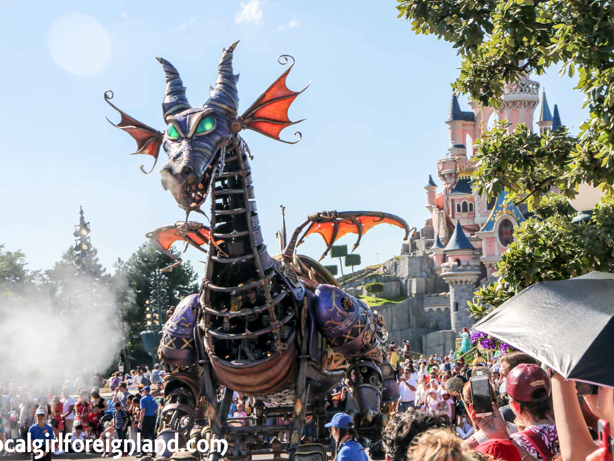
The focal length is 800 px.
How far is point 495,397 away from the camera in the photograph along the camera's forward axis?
190 inches

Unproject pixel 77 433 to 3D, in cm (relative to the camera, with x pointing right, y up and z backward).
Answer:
(-406, -357, -1406)

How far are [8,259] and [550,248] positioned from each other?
150 feet

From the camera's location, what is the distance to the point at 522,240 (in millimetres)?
8072

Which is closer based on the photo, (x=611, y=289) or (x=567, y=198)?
(x=611, y=289)

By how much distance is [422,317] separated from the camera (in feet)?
216

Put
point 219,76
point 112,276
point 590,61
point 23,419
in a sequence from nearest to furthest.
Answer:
point 590,61 < point 219,76 < point 23,419 < point 112,276

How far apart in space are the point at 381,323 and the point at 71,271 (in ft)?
146

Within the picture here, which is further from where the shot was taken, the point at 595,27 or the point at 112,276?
the point at 112,276

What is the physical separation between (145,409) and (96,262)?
40594 mm

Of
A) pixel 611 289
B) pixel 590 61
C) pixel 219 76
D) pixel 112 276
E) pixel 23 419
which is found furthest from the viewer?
pixel 112 276

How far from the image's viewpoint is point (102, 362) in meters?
41.7

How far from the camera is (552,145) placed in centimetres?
776

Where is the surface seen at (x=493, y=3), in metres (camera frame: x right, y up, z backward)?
(1.65, 2.00, -7.08)

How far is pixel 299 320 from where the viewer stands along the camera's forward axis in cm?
723

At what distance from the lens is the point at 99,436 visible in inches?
603

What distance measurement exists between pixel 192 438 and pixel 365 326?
1926 mm

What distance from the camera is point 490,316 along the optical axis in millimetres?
3969

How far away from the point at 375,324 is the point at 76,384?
59.3 ft

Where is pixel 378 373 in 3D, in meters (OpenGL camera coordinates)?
(0.69, -1.38, -7.73)

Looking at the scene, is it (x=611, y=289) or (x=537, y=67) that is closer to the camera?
(x=611, y=289)

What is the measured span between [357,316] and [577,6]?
3.31 m

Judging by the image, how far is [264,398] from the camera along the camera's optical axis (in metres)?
7.64
